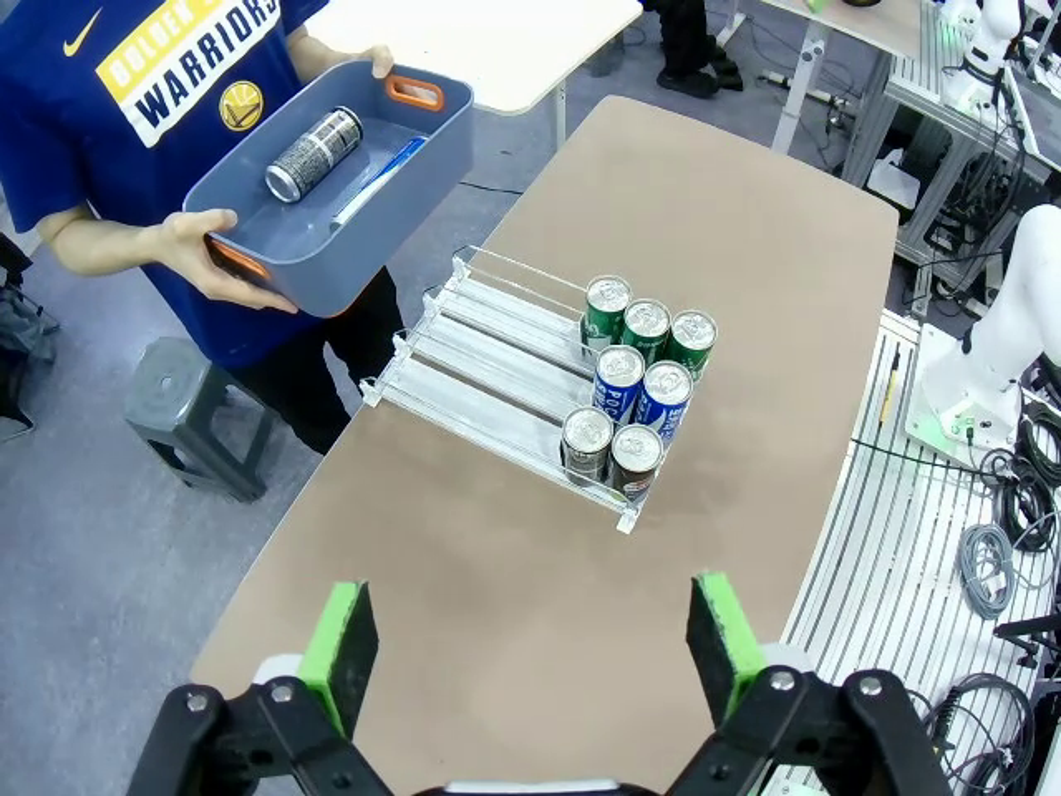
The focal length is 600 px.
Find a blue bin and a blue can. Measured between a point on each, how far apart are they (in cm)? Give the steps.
Blue bin: pixel (322, 256), depth ≈ 48.9 cm
Blue can: pixel (668, 380), depth ≈ 60.3 cm
Offset in the image plane ≈ 34.0 cm
Depth offset = 60.3 - 48.9 = 11.4 cm
Straight-line distance = √(offset in the image plane² + depth offset²) = √(34.0² + 11.4²) = 35.9 cm
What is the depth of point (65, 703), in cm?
129.6
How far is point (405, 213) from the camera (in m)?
0.571
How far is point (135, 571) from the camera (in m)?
1.516
